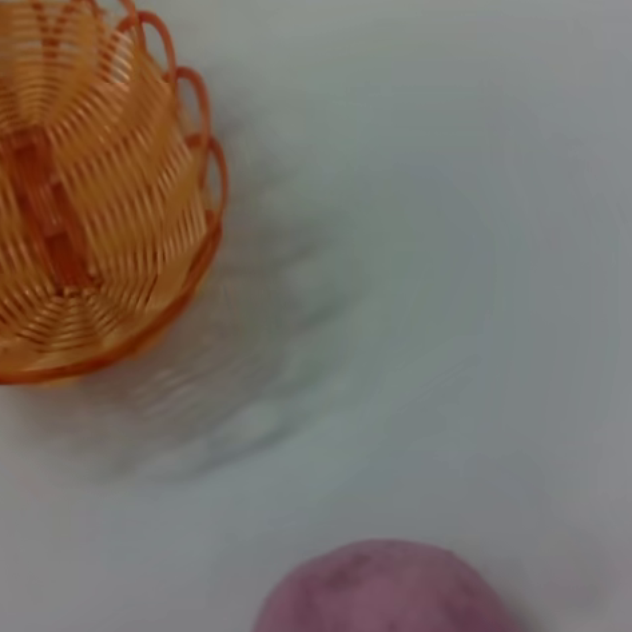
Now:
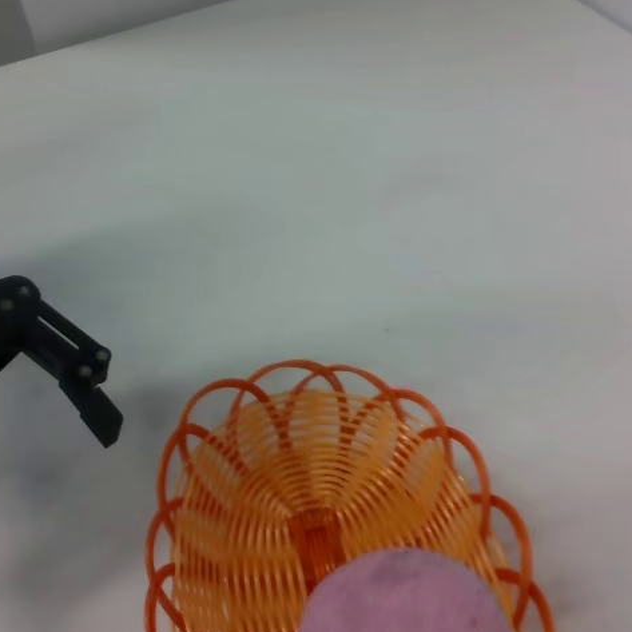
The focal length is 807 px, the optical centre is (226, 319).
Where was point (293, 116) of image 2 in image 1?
out of view
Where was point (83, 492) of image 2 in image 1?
out of view
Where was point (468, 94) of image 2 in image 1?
out of view
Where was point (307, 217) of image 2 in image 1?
out of view
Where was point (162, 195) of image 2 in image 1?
out of view
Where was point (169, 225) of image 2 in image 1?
out of view
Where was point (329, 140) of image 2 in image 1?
out of view
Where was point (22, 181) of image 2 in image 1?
out of view
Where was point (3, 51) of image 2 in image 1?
out of view
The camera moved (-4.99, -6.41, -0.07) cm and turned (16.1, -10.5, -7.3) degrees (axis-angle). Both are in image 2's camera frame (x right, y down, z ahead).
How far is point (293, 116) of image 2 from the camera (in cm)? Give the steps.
In image 1: out of view, so can't triangulate
Estimated depth ≈ 56.8 cm
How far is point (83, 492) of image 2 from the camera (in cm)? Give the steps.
In image 1: out of view, so can't triangulate
Estimated depth ≈ 36.5 cm
